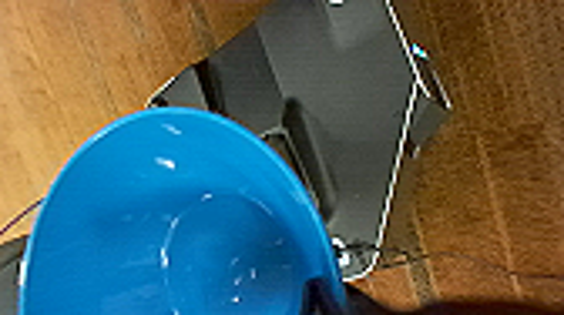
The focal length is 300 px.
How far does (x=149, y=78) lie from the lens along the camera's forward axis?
115.4 cm

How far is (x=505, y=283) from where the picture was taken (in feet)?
2.342

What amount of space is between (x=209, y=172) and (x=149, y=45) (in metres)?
1.111

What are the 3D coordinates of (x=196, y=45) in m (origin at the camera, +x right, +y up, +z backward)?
(-0.279, 0.371, -0.997)

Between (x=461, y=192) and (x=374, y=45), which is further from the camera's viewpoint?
(x=461, y=192)

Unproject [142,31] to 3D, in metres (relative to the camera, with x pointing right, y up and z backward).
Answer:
(-0.502, 0.457, -1.098)

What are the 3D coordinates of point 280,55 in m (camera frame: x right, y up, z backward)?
(-0.002, 0.188, -0.556)

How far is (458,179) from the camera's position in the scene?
705 millimetres

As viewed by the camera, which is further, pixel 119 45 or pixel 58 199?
pixel 119 45

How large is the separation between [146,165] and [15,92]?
2.192 m

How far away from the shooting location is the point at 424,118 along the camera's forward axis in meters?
0.471

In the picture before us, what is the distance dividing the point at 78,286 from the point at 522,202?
80.7cm

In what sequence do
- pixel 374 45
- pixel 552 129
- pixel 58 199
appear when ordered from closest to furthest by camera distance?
1. pixel 58 199
2. pixel 374 45
3. pixel 552 129

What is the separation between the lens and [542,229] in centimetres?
65.5

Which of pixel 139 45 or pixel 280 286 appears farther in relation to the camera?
pixel 139 45

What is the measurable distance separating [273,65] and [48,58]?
1.472 metres

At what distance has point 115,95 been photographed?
50.81 inches

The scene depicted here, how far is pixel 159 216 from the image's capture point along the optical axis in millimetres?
185

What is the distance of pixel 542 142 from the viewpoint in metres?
0.621

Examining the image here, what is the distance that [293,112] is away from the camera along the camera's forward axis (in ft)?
1.812

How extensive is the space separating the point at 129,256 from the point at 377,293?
0.877m

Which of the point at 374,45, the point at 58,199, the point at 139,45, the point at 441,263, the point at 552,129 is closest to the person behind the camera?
the point at 58,199

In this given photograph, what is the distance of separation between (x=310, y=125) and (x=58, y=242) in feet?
1.430
